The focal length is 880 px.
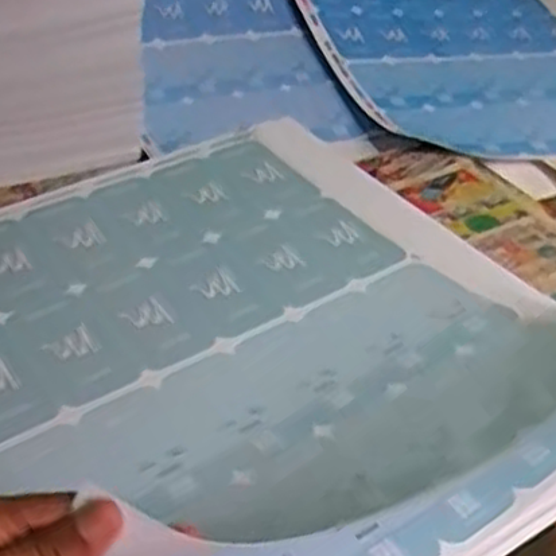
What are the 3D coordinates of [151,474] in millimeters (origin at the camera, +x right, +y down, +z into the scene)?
(-69, 106, 472)

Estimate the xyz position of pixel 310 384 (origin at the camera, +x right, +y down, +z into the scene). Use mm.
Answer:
(19, 64, 532)

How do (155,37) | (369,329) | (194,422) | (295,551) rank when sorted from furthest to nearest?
1. (155,37)
2. (369,329)
3. (194,422)
4. (295,551)

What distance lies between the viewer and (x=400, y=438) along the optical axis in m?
0.471

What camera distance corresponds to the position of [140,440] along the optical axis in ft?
1.602

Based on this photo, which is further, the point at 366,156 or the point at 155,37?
the point at 155,37

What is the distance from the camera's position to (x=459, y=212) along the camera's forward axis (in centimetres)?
78.1

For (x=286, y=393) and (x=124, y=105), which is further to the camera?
(x=124, y=105)

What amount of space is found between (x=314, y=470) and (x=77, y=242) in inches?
10.26

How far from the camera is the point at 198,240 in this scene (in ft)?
2.084

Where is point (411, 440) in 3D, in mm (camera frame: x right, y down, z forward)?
(68, 84, 466)

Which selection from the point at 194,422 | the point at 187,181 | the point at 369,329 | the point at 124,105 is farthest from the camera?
the point at 124,105

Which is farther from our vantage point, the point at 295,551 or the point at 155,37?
the point at 155,37

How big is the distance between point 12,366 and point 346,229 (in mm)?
268

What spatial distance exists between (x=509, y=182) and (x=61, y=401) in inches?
18.96

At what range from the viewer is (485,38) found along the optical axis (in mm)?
1058

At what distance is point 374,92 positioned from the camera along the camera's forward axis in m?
0.920

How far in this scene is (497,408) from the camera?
1.558ft

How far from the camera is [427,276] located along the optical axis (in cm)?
61.9

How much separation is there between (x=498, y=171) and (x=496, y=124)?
0.250 ft

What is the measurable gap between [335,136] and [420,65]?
0.152 m

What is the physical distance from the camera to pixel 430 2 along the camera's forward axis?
1.088 meters

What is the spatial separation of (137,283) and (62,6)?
0.254 meters
